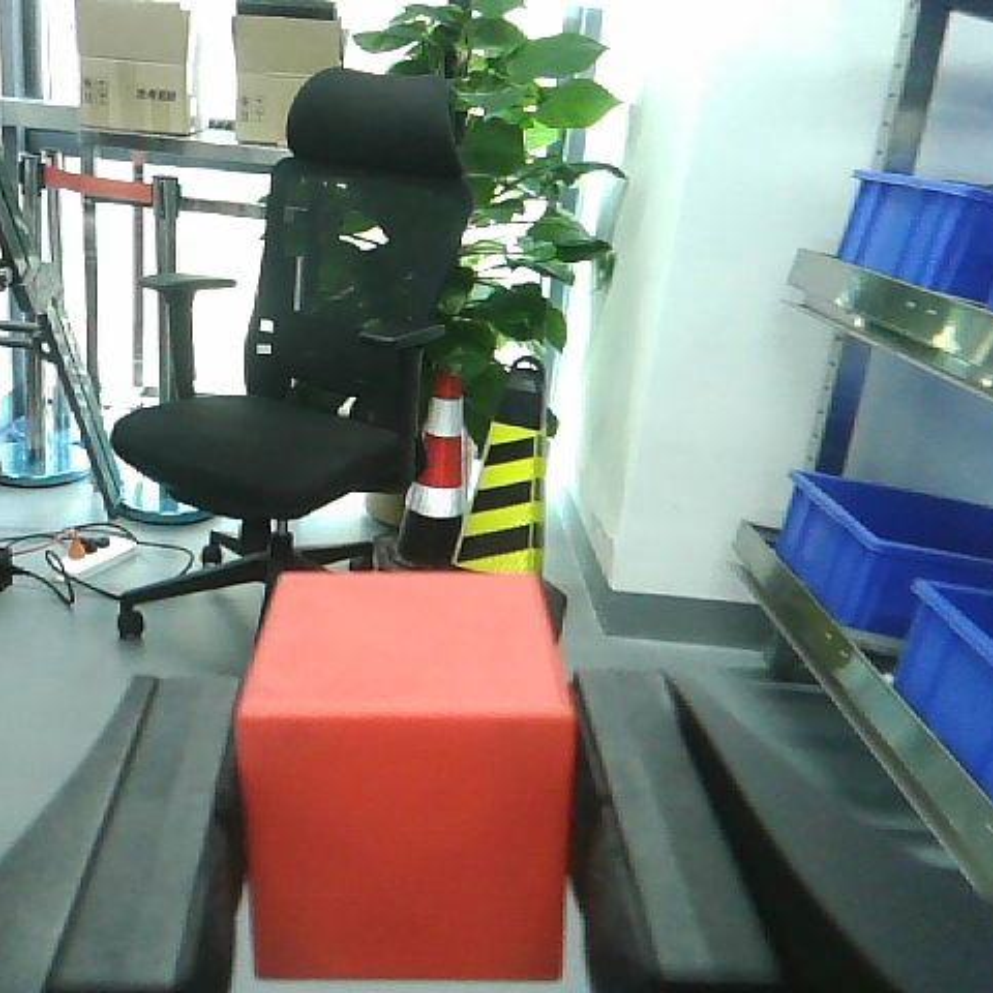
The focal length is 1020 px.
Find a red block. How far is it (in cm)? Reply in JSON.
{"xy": [406, 776], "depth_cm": 9.0}
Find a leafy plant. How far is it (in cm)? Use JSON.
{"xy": [499, 125], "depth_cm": 224.1}
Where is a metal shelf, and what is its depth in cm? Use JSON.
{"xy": [892, 311], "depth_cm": 155.2}
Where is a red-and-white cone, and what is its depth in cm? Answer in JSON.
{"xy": [441, 466], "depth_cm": 249.9}
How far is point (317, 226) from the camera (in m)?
2.21
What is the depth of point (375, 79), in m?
2.08
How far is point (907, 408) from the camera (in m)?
2.06
